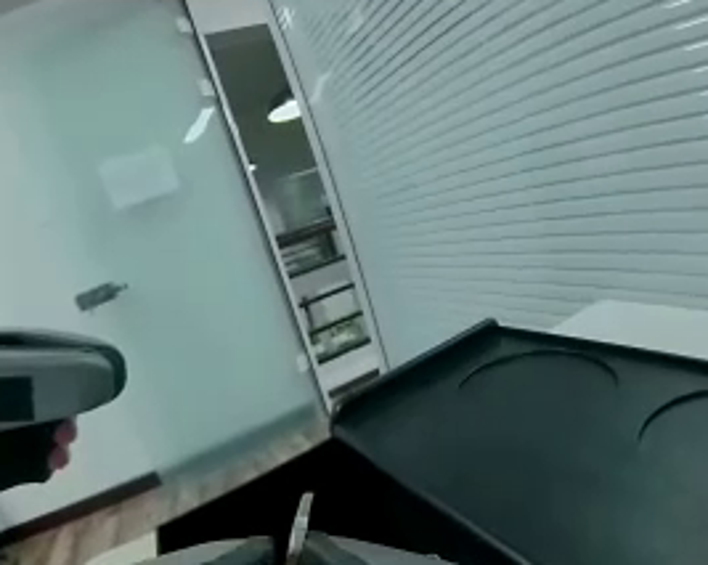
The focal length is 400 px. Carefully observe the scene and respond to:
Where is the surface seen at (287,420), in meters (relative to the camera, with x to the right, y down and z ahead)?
(-0.324, 0.696, 1.926)

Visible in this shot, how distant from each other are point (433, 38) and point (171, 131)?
1543mm

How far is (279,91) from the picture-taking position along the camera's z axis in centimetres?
227.3

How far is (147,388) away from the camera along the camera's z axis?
1.587 metres

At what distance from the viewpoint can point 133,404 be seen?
1552mm

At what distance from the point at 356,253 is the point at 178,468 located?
136.6 cm

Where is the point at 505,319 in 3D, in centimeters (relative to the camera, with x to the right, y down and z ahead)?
(24.9, 5.7, 65.5)

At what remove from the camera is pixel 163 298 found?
1.655 meters

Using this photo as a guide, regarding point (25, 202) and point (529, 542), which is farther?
point (25, 202)

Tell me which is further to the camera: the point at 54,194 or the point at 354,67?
the point at 54,194

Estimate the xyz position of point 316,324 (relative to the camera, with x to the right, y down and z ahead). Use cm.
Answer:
(-22.1, 25.6, 242.5)

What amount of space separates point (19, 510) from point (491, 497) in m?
2.135

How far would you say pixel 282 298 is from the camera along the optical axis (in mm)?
1955

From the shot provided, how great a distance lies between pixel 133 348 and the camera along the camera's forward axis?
5.161ft

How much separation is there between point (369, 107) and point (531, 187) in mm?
402

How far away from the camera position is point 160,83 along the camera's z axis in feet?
5.667

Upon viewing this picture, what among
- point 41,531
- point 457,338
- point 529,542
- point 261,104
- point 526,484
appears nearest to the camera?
point 529,542

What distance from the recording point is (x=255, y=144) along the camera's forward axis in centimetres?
220.6

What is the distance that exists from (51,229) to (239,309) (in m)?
0.931

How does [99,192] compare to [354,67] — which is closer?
[354,67]

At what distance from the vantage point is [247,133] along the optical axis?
218.1cm

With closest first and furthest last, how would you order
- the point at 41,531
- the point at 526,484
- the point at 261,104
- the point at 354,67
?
the point at 526,484 < the point at 354,67 < the point at 41,531 < the point at 261,104

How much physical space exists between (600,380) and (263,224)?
1.860 m
